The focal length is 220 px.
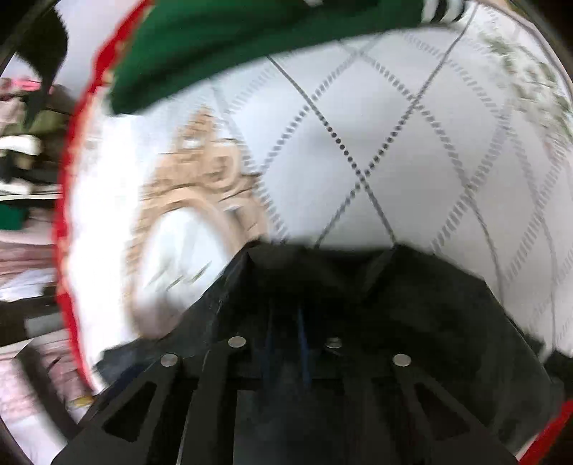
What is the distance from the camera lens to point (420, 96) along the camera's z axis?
69 millimetres

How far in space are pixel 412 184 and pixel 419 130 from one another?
25 mm

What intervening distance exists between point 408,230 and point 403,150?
0.032m

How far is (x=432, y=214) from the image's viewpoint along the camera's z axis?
0.072 meters

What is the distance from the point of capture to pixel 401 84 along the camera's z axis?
71mm

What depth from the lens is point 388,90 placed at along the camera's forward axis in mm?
74

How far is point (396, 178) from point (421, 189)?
1.1 centimetres

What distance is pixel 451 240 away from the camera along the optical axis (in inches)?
2.73

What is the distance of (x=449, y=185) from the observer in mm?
68

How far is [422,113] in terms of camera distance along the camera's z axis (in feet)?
0.228

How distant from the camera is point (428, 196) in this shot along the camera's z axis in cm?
7.2

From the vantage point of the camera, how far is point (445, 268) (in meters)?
0.071

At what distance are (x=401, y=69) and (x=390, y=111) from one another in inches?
1.08

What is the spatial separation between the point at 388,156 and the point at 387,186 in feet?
0.041

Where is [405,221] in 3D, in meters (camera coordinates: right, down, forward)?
(0.045, -0.008, 0.077)

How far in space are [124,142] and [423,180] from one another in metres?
0.235

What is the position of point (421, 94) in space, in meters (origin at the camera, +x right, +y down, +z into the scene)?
(0.058, -0.065, 0.068)

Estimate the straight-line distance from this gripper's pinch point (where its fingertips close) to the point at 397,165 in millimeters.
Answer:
95

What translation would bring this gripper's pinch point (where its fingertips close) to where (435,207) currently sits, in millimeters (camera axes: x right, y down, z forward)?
(55, -50, -58)

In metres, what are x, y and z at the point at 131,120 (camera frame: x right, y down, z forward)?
(-0.151, -0.117, 0.151)
